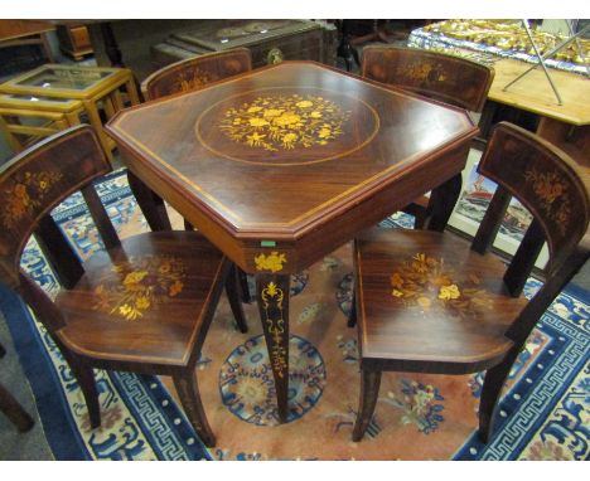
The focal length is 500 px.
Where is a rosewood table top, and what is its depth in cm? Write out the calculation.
Position in the image: (291, 168)
Opposite edges: (135, 175), (468, 150)
Span in pixels = sqrt((468 - 135)^2 + (175 - 150)^2) = 334 px
Real span ≈ 83.8 cm
Depth = focal length * real span / span in pixels = 500 * 83.8 / 334 = 125.4 cm
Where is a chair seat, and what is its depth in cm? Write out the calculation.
Position in the image: (430, 302)
Opposite edges: (357, 267), (511, 341)
Span in pixels = sqrt((511 - 357)^2 + (341 - 267)^2) = 171 px
Real span ≈ 44.3 cm
Depth = focal length * real span / span in pixels = 500 * 44.3 / 171 = 129.5 cm
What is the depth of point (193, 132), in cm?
134.9
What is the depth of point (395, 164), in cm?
119.2
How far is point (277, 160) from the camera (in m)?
1.23
